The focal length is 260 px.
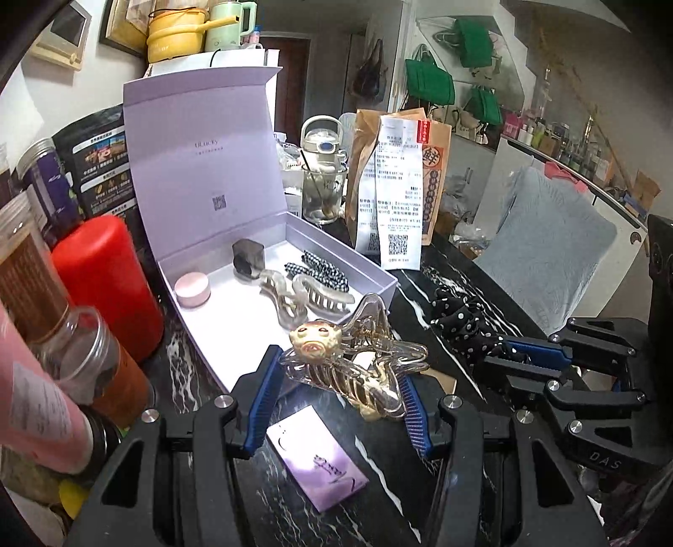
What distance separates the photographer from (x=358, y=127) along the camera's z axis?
36.1 centimetres

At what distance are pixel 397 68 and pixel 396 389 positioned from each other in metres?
2.143

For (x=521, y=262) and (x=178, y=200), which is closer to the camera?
(x=178, y=200)

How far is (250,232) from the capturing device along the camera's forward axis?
37.1cm

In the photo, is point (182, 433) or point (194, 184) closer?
point (182, 433)

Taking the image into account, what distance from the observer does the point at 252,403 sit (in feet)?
0.254

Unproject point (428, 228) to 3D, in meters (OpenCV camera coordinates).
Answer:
(0.172, -0.105, 0.448)

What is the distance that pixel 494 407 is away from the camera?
23.4 cm

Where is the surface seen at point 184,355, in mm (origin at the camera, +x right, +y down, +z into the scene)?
(-172, 80, 251)

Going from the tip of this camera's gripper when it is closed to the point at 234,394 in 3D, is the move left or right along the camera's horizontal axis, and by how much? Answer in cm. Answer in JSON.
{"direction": "left", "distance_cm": 3.6}

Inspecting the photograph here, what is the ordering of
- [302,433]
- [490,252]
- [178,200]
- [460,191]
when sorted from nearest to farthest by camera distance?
[302,433] → [178,200] → [490,252] → [460,191]

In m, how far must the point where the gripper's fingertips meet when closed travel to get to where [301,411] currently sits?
0.117

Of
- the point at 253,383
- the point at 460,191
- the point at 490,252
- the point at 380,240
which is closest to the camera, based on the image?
the point at 253,383

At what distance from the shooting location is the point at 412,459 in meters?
0.195

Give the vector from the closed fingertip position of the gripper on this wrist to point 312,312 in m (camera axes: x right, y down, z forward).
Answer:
(-0.028, 0.000, 0.186)

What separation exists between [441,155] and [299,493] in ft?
1.567

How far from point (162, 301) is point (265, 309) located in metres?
0.155

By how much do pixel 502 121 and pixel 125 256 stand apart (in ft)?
9.550

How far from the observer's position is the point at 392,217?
1.269ft

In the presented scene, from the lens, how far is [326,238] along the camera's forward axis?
1.193 ft

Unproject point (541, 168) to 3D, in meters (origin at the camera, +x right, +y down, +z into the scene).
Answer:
(1.261, -0.711, 1.078)

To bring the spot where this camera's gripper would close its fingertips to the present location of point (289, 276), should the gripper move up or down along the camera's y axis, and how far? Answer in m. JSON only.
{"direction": "up", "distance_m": 0.046}

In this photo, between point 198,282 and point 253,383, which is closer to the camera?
point 253,383

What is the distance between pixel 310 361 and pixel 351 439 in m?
0.169

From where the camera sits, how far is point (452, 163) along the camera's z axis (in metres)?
2.003

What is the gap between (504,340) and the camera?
123 millimetres

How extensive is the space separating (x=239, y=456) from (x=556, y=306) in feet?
3.168
